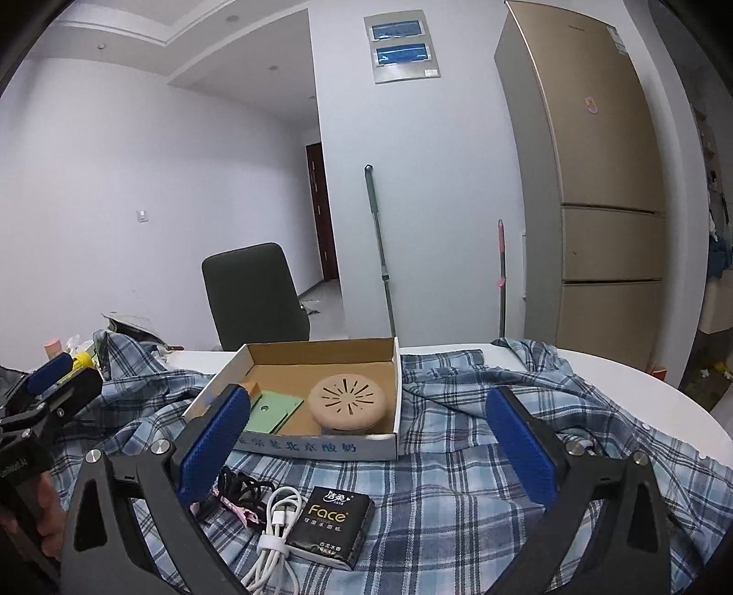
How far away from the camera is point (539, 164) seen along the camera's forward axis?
793mm

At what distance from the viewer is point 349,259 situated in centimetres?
141.0

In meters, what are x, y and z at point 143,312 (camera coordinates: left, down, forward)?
(1.463, 0.043, 1.433)

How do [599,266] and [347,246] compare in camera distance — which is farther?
[347,246]

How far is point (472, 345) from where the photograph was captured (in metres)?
0.444

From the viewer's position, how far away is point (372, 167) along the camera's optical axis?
1.237 metres

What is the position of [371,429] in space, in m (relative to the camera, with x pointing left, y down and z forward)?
(-0.006, 0.128, 0.271)

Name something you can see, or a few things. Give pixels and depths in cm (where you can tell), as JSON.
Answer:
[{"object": "white table", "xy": [642, 385]}, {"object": "coiled white cable", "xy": [275, 536]}, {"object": "plaid shirt", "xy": [458, 481], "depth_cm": 20.1}, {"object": "round beige vented disc", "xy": [348, 401], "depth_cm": 27.3}, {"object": "black tissue pack", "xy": [328, 527], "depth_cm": 15.3}, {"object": "green card", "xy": [270, 410], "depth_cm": 31.4}]

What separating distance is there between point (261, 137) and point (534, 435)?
3510 mm

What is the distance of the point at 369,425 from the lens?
0.812 ft

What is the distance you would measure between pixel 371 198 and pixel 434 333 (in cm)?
74.5

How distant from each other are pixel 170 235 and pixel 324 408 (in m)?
2.051

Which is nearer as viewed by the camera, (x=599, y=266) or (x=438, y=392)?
(x=438, y=392)

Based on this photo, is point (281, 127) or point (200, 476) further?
point (281, 127)

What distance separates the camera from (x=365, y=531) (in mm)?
161

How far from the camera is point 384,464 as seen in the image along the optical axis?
0.231m

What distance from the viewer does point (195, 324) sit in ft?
6.315

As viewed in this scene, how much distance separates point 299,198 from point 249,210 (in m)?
1.200
